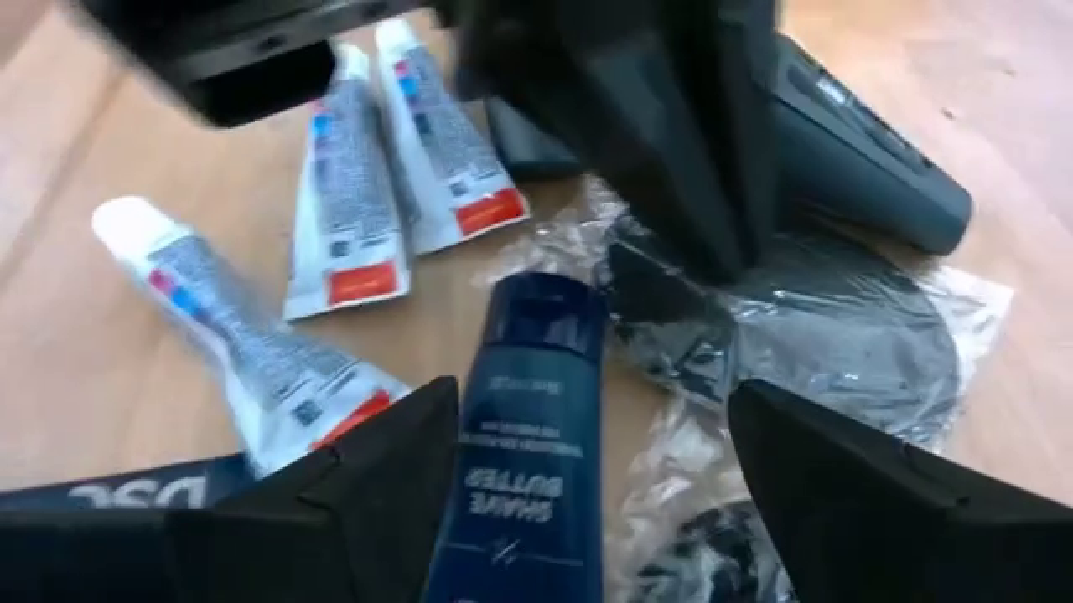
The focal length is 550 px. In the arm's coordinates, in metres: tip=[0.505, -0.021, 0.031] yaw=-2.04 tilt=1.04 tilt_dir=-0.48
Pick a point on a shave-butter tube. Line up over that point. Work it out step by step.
Shave-butter tube: pixel (517, 439)
Going straight down, the gripper lands at: (588, 400)
Offset right in the image ≈ -0.013 m
Offset up in the image ≈ -0.009 m
Image right, in the arm's axes = (cos(yaw), sin(yaw)) = (cos(-2.04), sin(-2.04)) = (-0.452, -0.892)
Image up, in the arm's axes = (-sin(yaw), cos(yaw)) = (0.892, -0.452)
Move = offset right × image right + offset up × image up = -0.013 × (-0.452, -0.892) + (-0.009) × (0.892, -0.452) = (-0.002, 0.016) m
Goal = tip + move = (0.505, -0.021) + (-0.002, 0.016) = (0.503, -0.005) m
Length of the move = √((-0.002)² + 0.016²) = 0.016 m
Lined up to begin with (within 0.02 m)? 0.016 < 0.02, so yes
